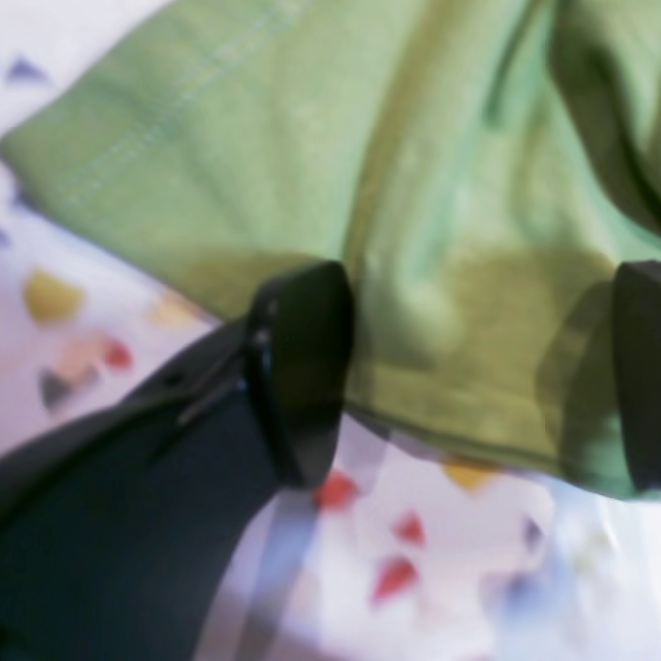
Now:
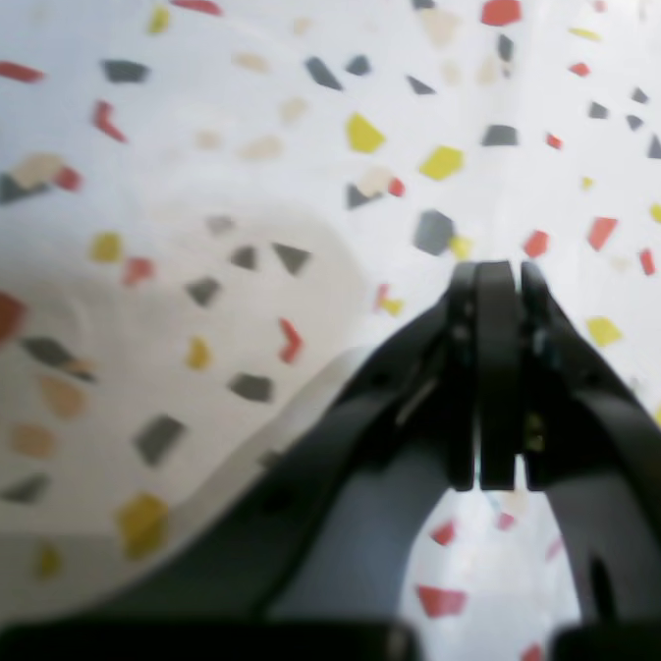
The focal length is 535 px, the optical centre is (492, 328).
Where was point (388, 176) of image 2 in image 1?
[88, 331]
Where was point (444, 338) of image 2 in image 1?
on the gripper
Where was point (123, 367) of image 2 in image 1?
out of view
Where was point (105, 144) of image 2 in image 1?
out of view
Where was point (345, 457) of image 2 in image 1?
on the gripper
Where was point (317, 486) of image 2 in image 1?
on the gripper
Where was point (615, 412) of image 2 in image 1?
on the gripper
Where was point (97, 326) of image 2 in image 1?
out of view
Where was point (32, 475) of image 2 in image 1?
out of view
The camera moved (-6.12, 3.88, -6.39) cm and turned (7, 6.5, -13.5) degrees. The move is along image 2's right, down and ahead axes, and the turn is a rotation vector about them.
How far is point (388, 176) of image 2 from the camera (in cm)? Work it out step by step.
Same point in image 1: (88, 331)
Lens distortion: small
With the camera's turn undone = (88, 331) rotated by (-7, -6.5, 13.5) degrees = (-11, 288)
Parallax in x = -11 - 388 = -399 px
Pixels from centre = -11 - 492 = -503 px
Depth = (focal length * move right - pixels from centre * move ahead) / parallax = (535 * (-6.12) - (-503) * (-6.39)) / (-399) = (-3274.2 - 3214.17) / (-399) = -6488.37 / (-399) = 16.3 cm
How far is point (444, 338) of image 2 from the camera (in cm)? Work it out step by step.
Same point in image 1: it moves with the camera, so can't triangulate
Estimated depth ~ 9.8 cm
